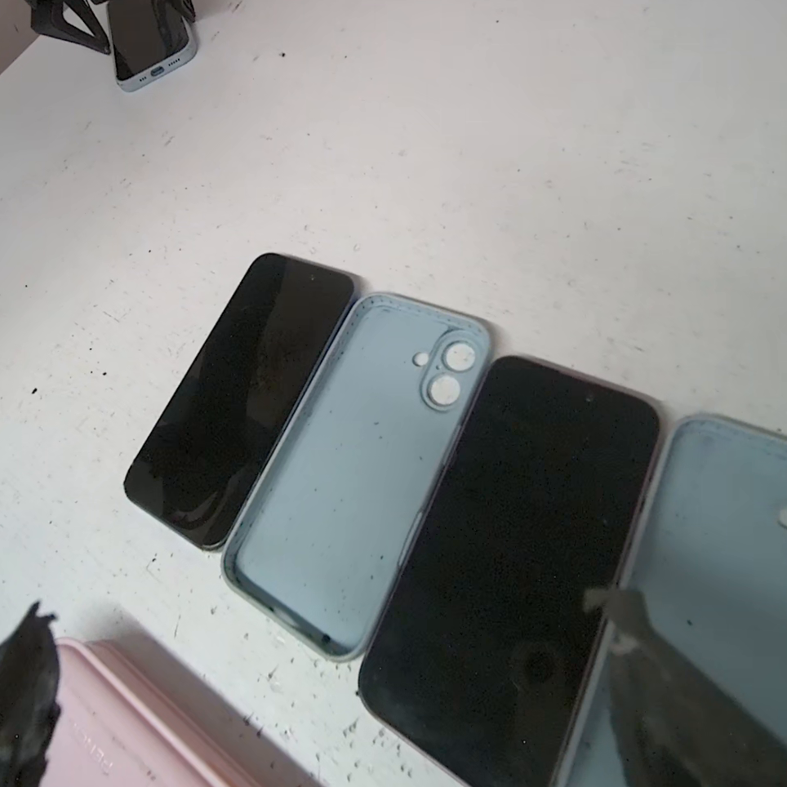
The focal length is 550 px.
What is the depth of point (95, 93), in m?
0.489
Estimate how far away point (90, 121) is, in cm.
46.9
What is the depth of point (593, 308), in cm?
25.9
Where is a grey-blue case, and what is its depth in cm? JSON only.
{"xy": [316, 546], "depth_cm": 24.1}
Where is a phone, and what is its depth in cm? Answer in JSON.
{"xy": [485, 641], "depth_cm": 20.3}
